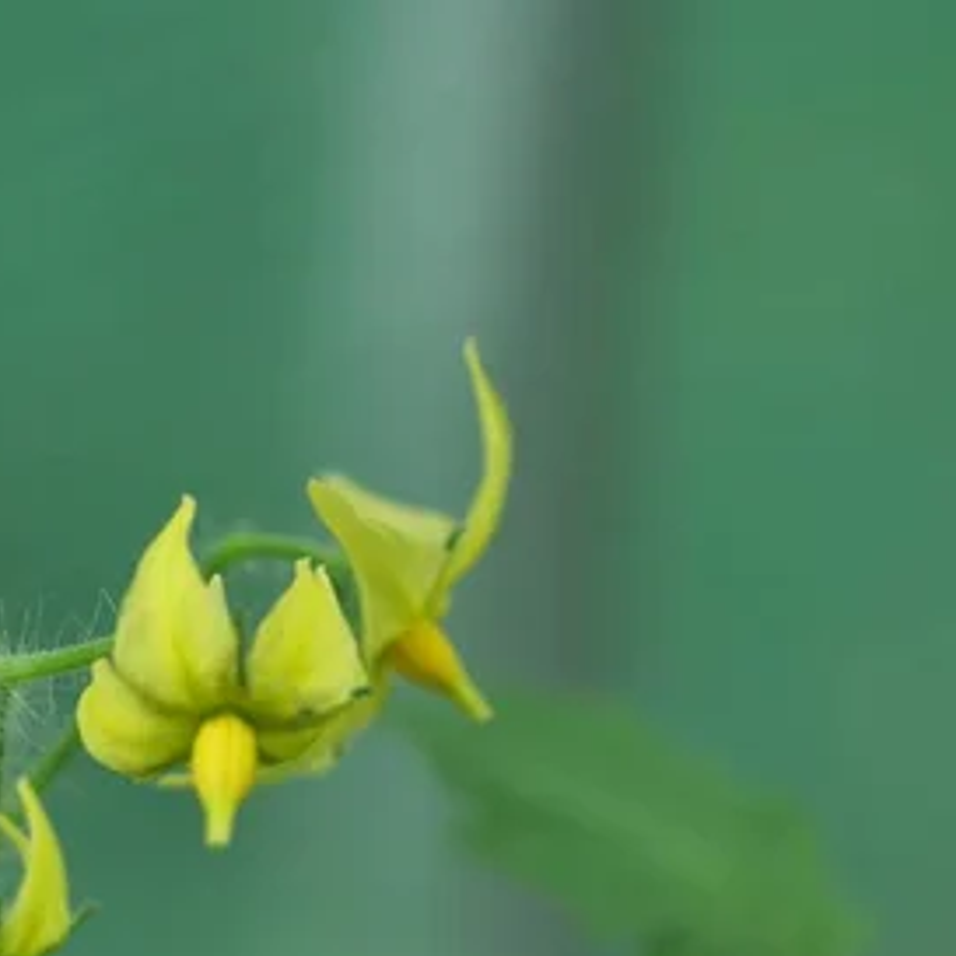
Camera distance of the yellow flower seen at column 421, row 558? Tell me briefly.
Estimated at 23.1 centimeters.
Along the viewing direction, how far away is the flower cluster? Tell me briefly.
Close to 22.2 centimeters.
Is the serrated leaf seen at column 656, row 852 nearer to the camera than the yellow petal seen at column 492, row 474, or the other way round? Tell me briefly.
Going with the yellow petal.
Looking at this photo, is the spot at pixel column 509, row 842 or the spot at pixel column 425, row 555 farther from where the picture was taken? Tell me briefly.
Looks like the spot at pixel column 509, row 842.
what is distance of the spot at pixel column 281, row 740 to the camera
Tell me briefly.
Somewhere near 22.5 centimeters.
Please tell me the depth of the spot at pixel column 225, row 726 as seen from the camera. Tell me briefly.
Approximately 22.2 centimeters.
